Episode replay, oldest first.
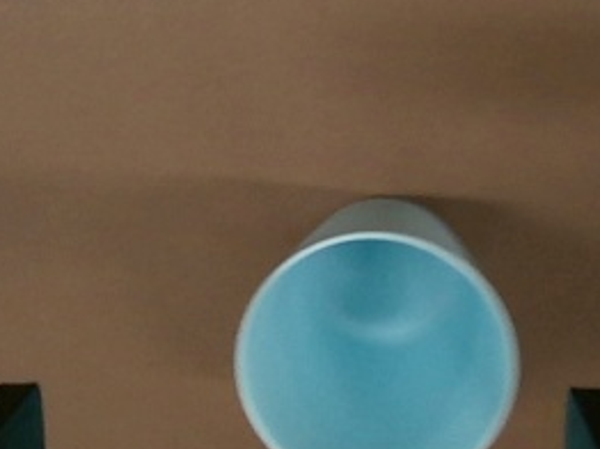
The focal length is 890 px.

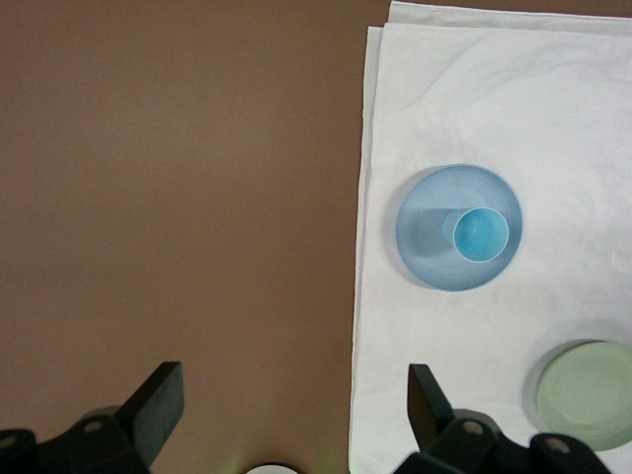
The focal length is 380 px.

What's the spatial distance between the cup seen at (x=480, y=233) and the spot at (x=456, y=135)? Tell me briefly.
About 15.4 cm, straight-line.
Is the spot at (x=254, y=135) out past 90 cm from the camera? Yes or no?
No.
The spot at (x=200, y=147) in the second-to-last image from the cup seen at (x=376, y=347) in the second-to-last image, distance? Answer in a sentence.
That's roughly 9.5 cm.
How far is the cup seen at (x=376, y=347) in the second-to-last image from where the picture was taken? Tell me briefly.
Roughly 32.7 cm.
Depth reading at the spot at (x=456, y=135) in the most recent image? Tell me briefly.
Approximately 58.3 cm.
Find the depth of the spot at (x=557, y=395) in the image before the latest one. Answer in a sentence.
The camera is 33.0 cm from the spot at (x=557, y=395) in the image before the latest one.
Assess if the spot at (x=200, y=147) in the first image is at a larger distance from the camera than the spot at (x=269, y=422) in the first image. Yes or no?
Yes.
